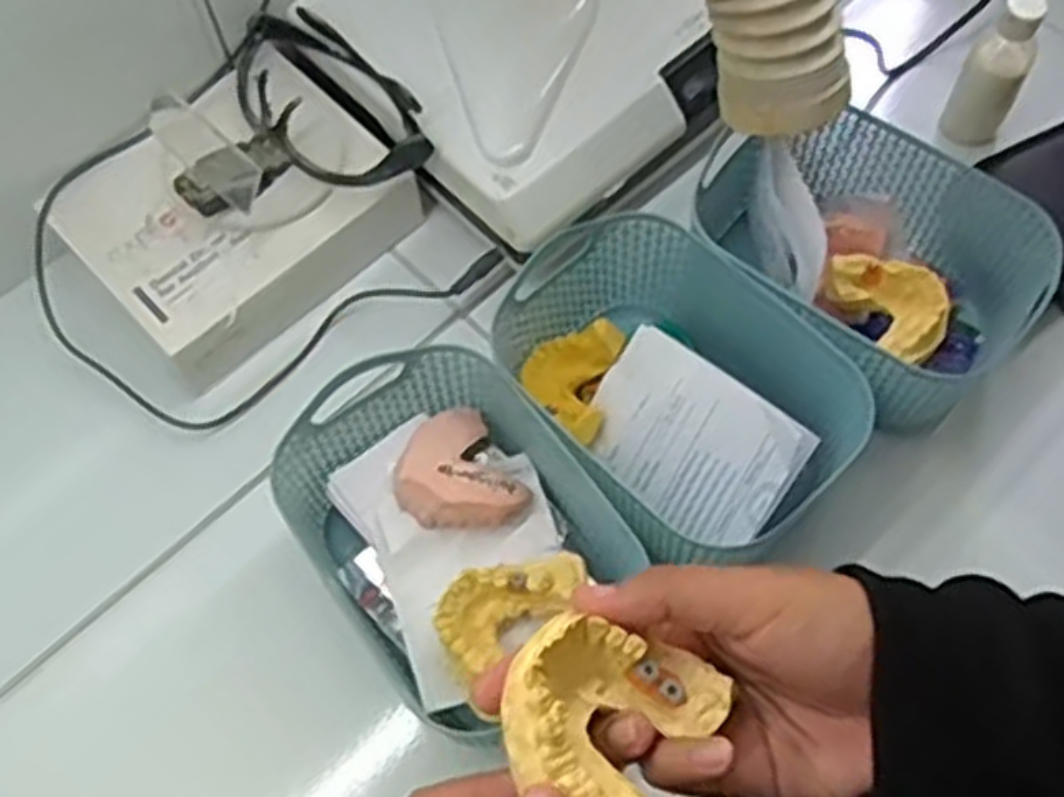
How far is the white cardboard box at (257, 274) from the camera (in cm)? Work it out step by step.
Edges: (121, 306), (354, 119)
Actual span ≈ 16.2 cm
Span in the image = √((354 − 121)² + (306 − 119)²) = 299 px
Focal length ≈ 1100 px
Depth = focal length × actual span / span in the image = 1100 × 16.2 / 299 = 59.6 cm
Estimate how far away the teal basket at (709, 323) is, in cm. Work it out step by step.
Edges: (532, 257), (806, 511)
Actual span ≈ 18.0 cm
Span in the image = √((806 − 532)² + (511 − 257)²) = 374 px
Depth = focal length × actual span / span in the image = 1100 × 18.0 / 374 = 52.9 cm
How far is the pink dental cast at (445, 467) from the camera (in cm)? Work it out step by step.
Edges: (393, 493), (532, 493)
Actual span ≈ 6.5 cm
Span in the image = 532 − 393 = 139 px
Depth = focal length × actual span / span in the image = 1100 × 6.5 / 139 = 51.4 cm
